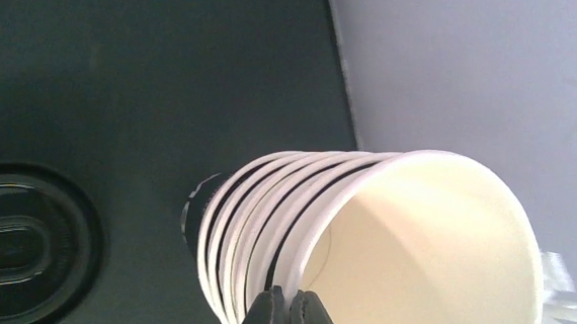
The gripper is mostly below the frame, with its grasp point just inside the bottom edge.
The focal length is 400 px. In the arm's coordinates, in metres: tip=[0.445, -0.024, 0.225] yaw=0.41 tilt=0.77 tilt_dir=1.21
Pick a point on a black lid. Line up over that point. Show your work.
Black lid: pixel (16, 252)
Spot straight below the gripper: (286, 311)
Offset right in the picture ≈ -0.057 m
Offset up in the picture ≈ 0.003 m
Picture right, in the arm's axes = (cos(yaw), sin(yaw)) = (cos(0.41), sin(0.41)) = (0.917, 0.399)
Picture up, in the arm's axes = (-sin(yaw), cos(yaw)) = (-0.399, 0.917)
Move = offset right × picture right + offset up × picture up = -0.057 × (0.917, 0.399) + 0.003 × (-0.399, 0.917) = (-0.053, -0.020) m
Goal = tip + move = (0.445, -0.024) + (-0.053, -0.020) = (0.392, -0.044) m
Distance to move = √((-0.053)² + (-0.020)²) = 0.057 m
Lined up to begin with (within 0.02 m)? 0.057 ≥ 0.02, so no
